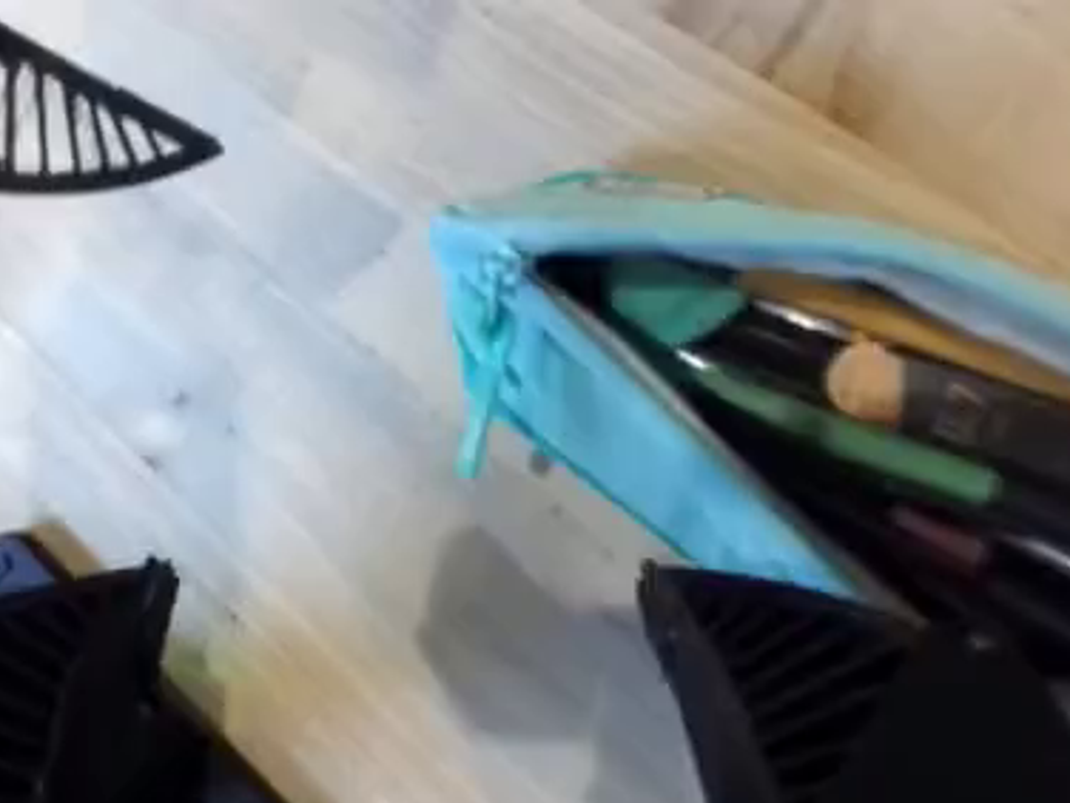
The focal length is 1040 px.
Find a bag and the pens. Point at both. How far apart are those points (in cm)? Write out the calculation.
Bag: pixel (840, 428), depth ≈ 27.4 cm
Pens: pixel (897, 400), depth ≈ 27.0 cm
Gap across the image ≈ 1.5 cm
Depth gap = 27.4 - 27.0 = 0.4 cm
Distance = √(gap across the image² + depth gap²) = √(1.5² + 0.4²) = 1.6 cm
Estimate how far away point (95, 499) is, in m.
0.420
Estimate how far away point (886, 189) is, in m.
0.295
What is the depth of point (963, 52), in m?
0.286
